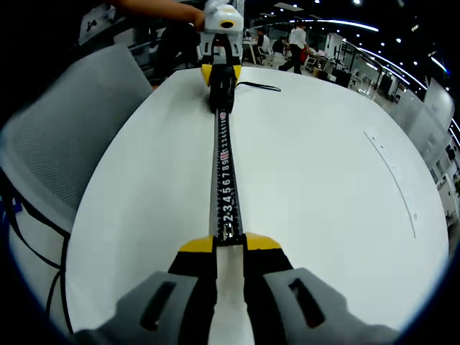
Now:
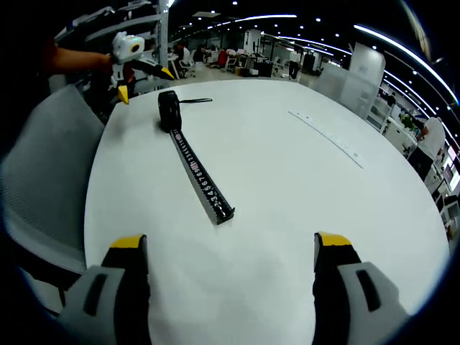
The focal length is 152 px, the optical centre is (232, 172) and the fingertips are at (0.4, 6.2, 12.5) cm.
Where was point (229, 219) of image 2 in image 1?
[230, 245]
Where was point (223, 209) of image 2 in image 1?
[232, 229]
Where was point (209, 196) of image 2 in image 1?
[223, 203]
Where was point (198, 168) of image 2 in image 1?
[227, 159]
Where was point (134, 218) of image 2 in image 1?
[133, 197]
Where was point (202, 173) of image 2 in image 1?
[229, 168]
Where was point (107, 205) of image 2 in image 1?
[116, 174]
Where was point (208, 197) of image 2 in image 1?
[221, 203]
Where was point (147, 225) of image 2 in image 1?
[144, 209]
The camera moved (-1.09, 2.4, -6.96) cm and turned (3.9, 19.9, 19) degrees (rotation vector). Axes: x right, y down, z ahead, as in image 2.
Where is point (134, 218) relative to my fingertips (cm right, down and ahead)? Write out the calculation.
Match in image 1: (133, 197)
Lens distortion: noticeable, but triangulation still works here
Without the rotation = (133, 197) rotated by (-3.9, -19.9, -19) degrees = (51, 274)
Shift in x = 51 - 134 = -83 px
Pixels from centre = 51 - 232 = -181 px
Depth = (focal length * move right - pixels from centre * move ahead) / shift = (152 * (-1.09) - (-181) * (-6.96)) / (-83) = (-165.68 - 1259.76) / (-83) = -1425.44 / (-83) = 17.2 cm
Right of the camera: about -13.6 cm
Down from the camera: about 6.3 cm
Offset = (right, down, depth) - fingertips = (-13.6, 6.3, 17.2) - (0.4, 6.2, 12.5) = (-14.0, 0.1, 4.7) cm
Between the fingers? no
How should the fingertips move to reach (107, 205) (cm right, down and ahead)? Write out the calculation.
Match in image 1: (116, 174)
Lens distortion: noticeable, but triangulation still works here
Without the rotation = (116, 174) rotated by (-3.9, -19.9, -19) degrees = (8, 255)
Shift in x = 8 - 107 = -99 px
Pixels from centre = 8 - 232 = -224 px
Depth = (focal length * move right - pixels from centre * move ahead) / shift = (152 * (-1.09) - (-224) * (-6.96)) / (-99) = (-165.68 - 1559.04) / (-99) = -1724.72 / (-99) = 17.4 cm
Right of the camera: about -19.6 cm
Down from the camera: about 5.1 cm
Offset = (right, down, depth) - fingertips = (-19.6, 5.1, 17.4) - (0.4, 6.2, 12.5) = (-20.0, -1.1, 4.9) cm
Between the fingers? no
